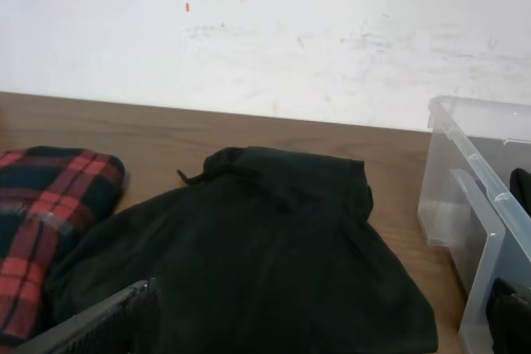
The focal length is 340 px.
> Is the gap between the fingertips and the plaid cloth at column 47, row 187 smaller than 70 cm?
yes
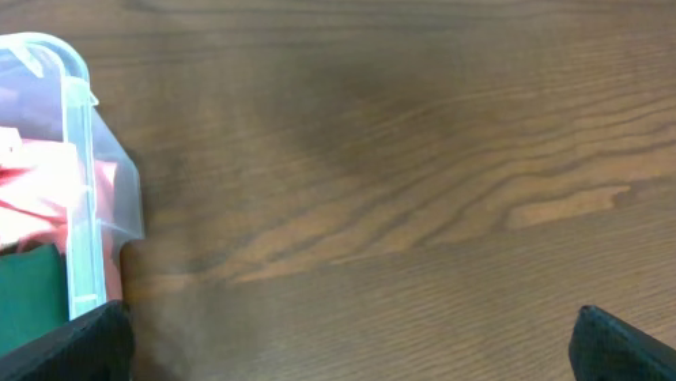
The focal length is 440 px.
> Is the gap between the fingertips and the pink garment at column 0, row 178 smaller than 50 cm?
yes
